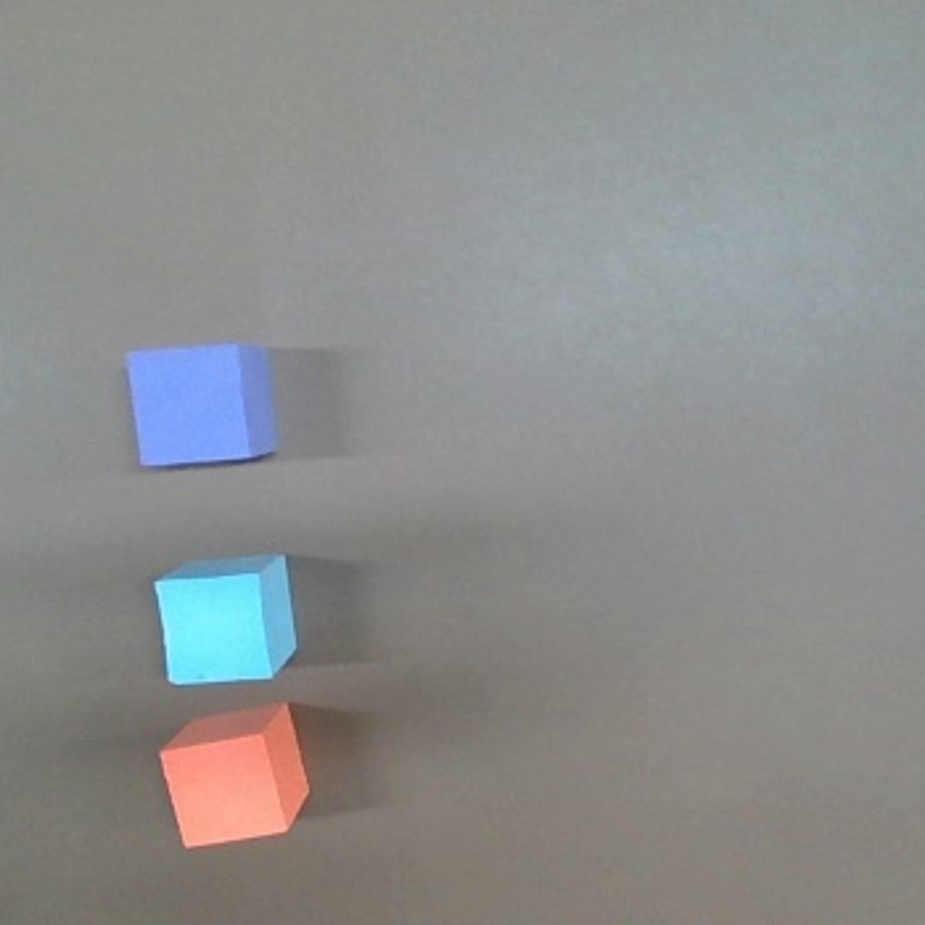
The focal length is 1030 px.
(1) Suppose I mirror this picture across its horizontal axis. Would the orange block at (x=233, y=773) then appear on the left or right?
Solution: Left.
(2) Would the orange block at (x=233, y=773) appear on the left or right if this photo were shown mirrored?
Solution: Right.
